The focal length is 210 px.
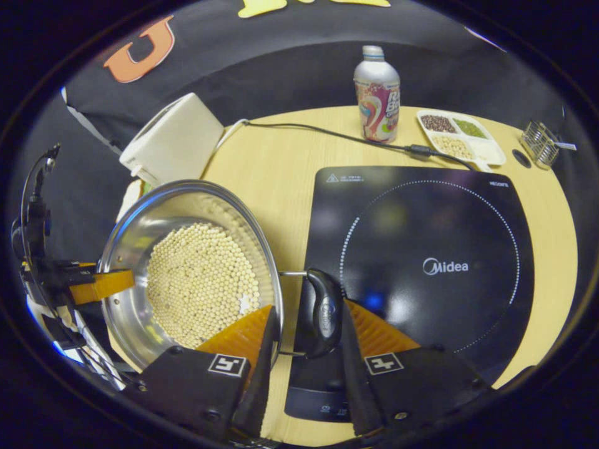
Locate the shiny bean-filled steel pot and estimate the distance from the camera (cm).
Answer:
[197, 274], 21.6 cm

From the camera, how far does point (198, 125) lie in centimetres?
34.7

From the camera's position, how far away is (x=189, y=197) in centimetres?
20.0

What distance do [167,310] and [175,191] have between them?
17.0cm

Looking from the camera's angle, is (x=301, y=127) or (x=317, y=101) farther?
(x=317, y=101)

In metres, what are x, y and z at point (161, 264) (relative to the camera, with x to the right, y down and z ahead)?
(-0.188, 0.060, 0.222)

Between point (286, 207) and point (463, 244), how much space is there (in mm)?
230

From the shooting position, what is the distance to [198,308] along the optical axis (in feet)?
0.630

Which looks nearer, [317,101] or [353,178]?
[353,178]

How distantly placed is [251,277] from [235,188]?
0.656 feet

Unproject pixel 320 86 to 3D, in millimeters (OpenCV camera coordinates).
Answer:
(49, -390, 388)

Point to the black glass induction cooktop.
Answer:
(421,262)

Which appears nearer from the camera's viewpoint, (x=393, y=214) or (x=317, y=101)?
(x=393, y=214)

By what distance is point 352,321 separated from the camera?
10.8 cm

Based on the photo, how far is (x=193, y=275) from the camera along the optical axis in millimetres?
215

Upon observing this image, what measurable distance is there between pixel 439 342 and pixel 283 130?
0.462 metres

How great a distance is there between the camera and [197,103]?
1.085ft

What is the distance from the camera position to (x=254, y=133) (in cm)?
41.0

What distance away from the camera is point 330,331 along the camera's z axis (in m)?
0.118
